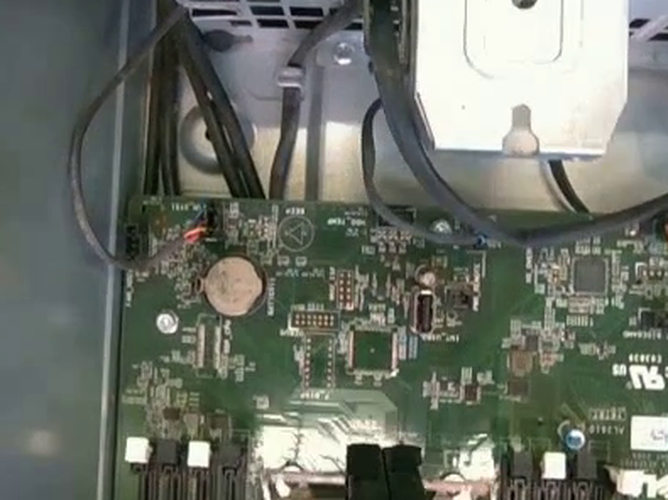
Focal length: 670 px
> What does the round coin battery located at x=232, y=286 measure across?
2.0cm
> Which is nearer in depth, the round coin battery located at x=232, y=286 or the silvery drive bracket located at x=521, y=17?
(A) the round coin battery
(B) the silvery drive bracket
B
